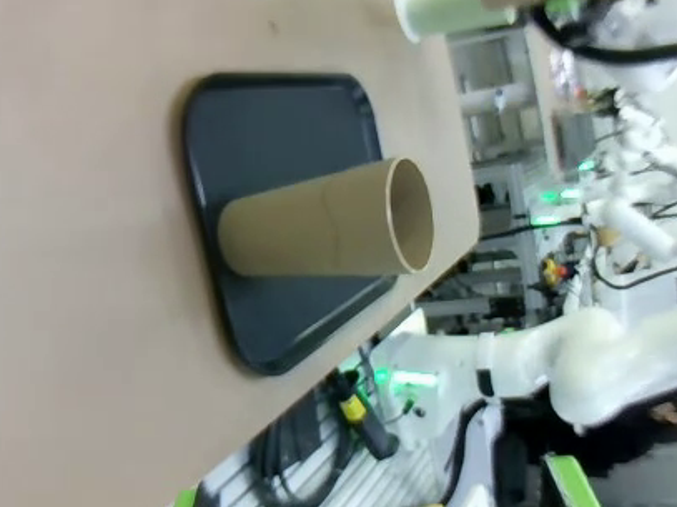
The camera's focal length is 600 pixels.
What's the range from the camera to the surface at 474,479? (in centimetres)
127.8
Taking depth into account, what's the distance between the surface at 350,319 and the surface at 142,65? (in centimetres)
33.6
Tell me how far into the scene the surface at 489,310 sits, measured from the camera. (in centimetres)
250.1
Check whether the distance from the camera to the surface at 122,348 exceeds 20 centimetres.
Yes
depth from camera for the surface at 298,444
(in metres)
0.773
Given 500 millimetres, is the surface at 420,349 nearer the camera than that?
No
